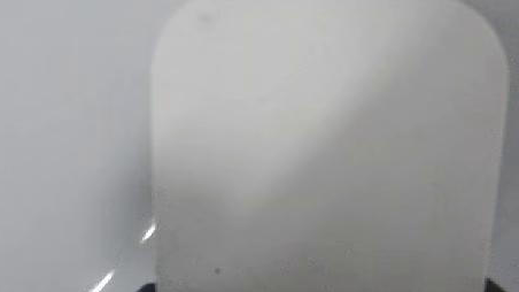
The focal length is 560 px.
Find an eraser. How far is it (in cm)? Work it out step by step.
Pixel: (324, 175)
Edges: (157, 240), (488, 245)
Span in pixels = sqrt((488 - 157)^2 + (245 - 240)^2) = 331 px
True span ≈ 6.3 cm
Distance from the camera = focal length * true span / span in pixels = 560 * 6.3 / 331 = 10.7 cm
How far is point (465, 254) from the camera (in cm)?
10.8
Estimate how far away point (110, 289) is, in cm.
15.4
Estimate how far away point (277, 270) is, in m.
0.110
